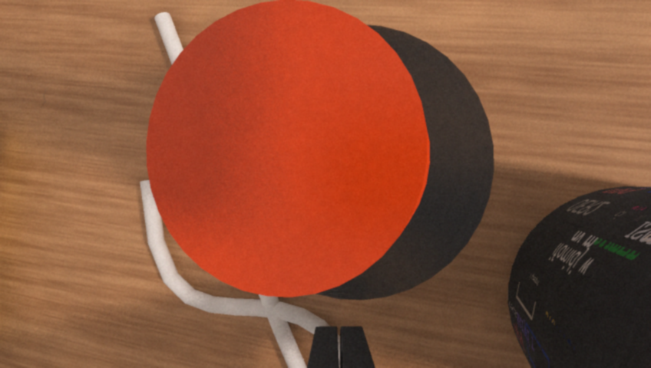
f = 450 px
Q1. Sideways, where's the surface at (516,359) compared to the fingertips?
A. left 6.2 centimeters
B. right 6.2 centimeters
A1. B

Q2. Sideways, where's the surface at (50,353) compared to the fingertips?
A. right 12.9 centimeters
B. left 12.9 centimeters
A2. B

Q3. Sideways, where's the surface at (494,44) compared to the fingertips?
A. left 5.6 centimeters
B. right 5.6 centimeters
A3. B

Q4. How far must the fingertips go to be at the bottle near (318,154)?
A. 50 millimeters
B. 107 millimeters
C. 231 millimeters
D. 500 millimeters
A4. B

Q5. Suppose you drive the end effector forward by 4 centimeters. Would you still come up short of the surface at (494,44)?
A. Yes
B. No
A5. A

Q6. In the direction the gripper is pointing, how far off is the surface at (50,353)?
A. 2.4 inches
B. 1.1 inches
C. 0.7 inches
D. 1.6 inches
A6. D

